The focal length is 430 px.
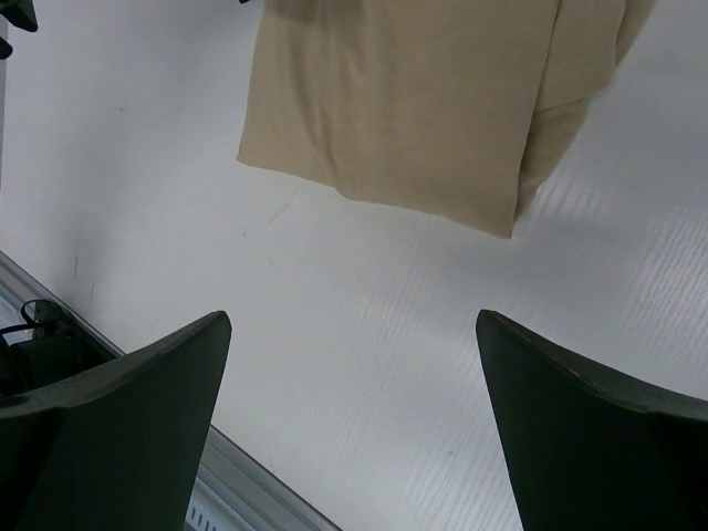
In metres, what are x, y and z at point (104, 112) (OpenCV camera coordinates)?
(-0.274, -0.174, 0.467)

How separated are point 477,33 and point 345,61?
92 millimetres

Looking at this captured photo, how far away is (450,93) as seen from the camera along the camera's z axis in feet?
0.87

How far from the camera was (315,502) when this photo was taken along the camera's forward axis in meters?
0.38

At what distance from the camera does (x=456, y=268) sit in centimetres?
29.0

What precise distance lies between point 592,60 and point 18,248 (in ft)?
2.36

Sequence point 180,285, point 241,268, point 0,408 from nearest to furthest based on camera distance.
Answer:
point 0,408
point 241,268
point 180,285

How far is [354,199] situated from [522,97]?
120 millimetres

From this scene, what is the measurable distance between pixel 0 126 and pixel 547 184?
27.77 inches

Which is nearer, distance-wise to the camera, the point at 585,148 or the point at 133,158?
the point at 585,148

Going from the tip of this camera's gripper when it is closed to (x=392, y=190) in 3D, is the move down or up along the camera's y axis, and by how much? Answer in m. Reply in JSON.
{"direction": "up", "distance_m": 0.069}

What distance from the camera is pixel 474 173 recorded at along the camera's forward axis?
25.1cm

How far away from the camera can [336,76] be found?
0.30 metres

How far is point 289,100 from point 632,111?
0.736ft

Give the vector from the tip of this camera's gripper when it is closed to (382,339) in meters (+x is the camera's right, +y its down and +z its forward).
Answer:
(0.022, 0.033, 0.175)

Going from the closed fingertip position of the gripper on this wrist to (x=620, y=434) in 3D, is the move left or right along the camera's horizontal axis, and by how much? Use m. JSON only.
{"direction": "right", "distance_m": 0.045}

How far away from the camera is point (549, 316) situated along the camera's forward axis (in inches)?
10.43

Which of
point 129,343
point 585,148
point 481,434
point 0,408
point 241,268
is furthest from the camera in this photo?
point 129,343

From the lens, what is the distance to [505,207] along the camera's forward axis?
249 millimetres

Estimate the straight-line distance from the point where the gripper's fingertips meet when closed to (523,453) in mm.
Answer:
66

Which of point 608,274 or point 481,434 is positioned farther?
point 481,434

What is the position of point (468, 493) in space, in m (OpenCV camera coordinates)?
(0.080, 0.158, 0.304)

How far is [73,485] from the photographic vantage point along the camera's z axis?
7.0 centimetres

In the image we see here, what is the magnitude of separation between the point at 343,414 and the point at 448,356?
0.11m

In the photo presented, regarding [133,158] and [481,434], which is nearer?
[481,434]

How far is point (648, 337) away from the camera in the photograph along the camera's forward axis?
0.24 m

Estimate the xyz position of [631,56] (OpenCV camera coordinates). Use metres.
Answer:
(0.148, -0.115, 0.229)
